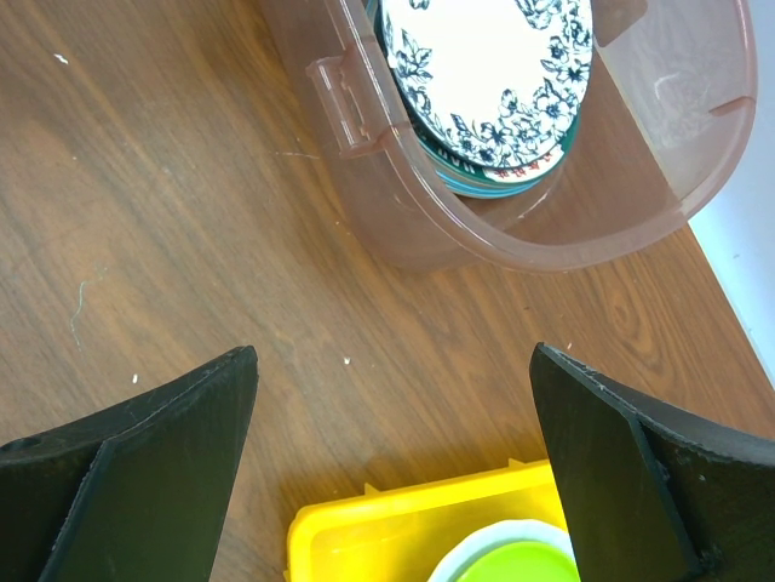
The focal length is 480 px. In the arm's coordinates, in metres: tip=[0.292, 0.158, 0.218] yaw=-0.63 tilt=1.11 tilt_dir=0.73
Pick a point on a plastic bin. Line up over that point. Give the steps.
Plastic bin: pixel (669, 108)
Where the gripper would land: (279, 374)
Error right in the image ≈ 0.282 m
Error up in the image ≈ 0.216 m
Image right, in the arm's axes = (cos(yaw), sin(yaw)) = (cos(-0.63), sin(-0.63)) = (0.808, -0.589)
Image up, in the arm's axes = (-sin(yaw), cos(yaw)) = (0.589, 0.808)
Move = error right * image right + error up * image up = 0.282 * (0.808, -0.589) + 0.216 * (0.589, 0.808) = (0.355, 0.008) m
New position = tip + move = (0.292, 0.158) + (0.355, 0.008) = (0.647, 0.166) m
Distance to move = sqrt(0.355^2 + 0.008^2) = 0.355 m
Lined up to begin with (within 0.02 m)? 0.355 >= 0.02, so no
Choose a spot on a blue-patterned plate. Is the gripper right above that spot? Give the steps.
Blue-patterned plate: pixel (491, 73)
Where the gripper would land: (279, 374)
Error right in the image ≈ 0.150 m
Error up in the image ≈ 0.247 m
Image right, in the arm's axes = (cos(yaw), sin(yaw)) = (cos(-0.63), sin(-0.63)) = (0.808, -0.589)
Image up, in the arm's axes = (-sin(yaw), cos(yaw)) = (0.589, 0.808)
Move = error right * image right + error up * image up = 0.150 * (0.808, -0.589) + 0.247 * (0.589, 0.808) = (0.267, 0.111) m
New position = tip + move = (0.292, 0.158) + (0.267, 0.111) = (0.559, 0.269) m
Distance to move = sqrt(0.267^2 + 0.111^2) = 0.289 m
Lined up (within 0.02 m)? 0.289 >= 0.02, so no
